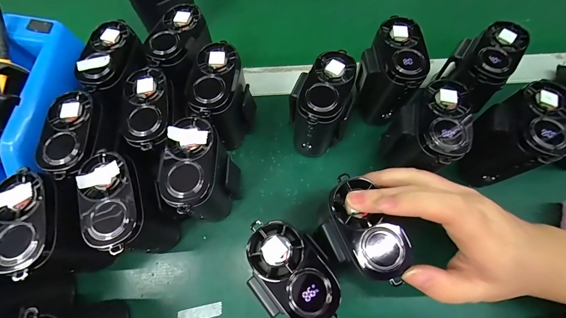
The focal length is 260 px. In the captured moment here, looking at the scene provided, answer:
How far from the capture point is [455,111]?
0.680ft

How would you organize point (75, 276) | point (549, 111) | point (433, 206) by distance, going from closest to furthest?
point (433, 206), point (549, 111), point (75, 276)

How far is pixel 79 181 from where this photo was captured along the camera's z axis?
176 millimetres

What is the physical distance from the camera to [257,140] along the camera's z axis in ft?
0.931

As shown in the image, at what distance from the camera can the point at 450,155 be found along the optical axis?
0.190 metres

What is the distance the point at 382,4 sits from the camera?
21.89 inches

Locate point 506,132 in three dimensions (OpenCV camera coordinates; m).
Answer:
(0.179, -0.021, 0.209)

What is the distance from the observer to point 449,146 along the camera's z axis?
0.628 feet

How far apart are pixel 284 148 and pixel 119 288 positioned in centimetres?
20.0

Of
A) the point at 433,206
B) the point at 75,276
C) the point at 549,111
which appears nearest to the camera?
the point at 433,206

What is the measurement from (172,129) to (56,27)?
0.145 metres

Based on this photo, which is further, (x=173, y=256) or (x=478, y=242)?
(x=173, y=256)

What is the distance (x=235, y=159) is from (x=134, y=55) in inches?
5.13

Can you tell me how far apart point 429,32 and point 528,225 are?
0.395m

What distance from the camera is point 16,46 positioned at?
0.752 feet

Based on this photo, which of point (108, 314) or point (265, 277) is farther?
point (108, 314)

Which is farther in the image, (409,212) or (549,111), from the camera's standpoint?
(549,111)

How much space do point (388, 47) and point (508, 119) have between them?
113mm

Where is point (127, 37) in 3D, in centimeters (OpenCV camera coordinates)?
(-13.6, -10.7, 22.9)

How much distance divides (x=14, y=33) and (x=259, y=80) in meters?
0.219

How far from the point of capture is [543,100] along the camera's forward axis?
8.03 inches

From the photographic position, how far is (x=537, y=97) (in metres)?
0.207

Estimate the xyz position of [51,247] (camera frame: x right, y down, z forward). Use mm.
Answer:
(-152, 58, 171)
